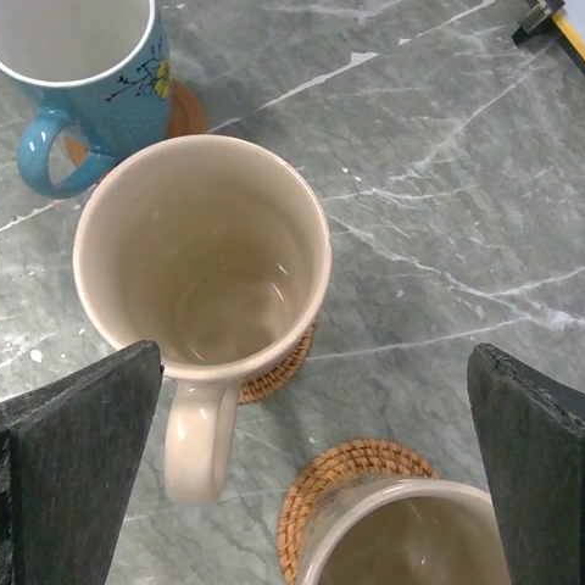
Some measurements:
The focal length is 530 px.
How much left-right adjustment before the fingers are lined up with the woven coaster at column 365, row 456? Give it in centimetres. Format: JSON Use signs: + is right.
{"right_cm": 2.4}
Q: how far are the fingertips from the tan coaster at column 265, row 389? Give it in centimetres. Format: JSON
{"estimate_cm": 18.0}
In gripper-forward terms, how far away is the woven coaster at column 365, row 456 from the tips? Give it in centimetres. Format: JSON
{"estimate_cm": 4.6}
